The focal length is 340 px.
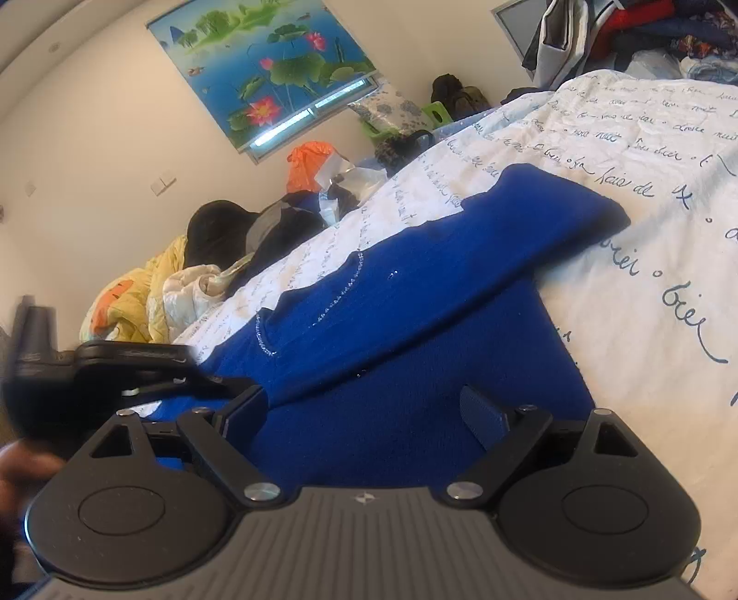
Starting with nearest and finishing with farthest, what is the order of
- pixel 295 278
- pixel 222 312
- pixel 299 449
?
pixel 299 449 → pixel 295 278 → pixel 222 312

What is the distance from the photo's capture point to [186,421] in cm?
8.2

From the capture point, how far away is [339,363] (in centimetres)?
23.4

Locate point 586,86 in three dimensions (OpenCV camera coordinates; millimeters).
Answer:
(401, -407, 428)

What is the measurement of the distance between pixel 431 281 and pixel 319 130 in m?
2.33

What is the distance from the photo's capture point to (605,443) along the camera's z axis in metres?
0.07

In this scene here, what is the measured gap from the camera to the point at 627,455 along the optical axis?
0.06 metres

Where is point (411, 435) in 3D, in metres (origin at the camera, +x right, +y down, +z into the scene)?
(0.020, 0.054, 0.142)

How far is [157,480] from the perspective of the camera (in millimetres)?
53

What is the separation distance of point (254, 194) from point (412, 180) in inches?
71.33

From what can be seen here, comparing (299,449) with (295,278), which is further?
(295,278)

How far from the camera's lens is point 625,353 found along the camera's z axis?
0.375 feet

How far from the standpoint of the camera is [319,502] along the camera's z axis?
5.4cm

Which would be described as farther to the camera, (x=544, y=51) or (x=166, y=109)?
(x=166, y=109)

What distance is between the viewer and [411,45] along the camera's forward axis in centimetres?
223.7

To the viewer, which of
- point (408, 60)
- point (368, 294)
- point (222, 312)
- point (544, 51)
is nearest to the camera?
point (368, 294)

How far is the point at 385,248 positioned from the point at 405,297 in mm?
125

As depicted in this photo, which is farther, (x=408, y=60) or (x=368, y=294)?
(x=408, y=60)

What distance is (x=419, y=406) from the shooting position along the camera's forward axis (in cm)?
15.7

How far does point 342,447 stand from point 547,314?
12.2cm

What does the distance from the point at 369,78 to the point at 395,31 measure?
1.936 ft

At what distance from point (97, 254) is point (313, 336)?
231.1cm

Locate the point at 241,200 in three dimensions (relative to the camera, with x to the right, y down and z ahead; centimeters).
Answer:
(-81.1, -72.8, 210.0)
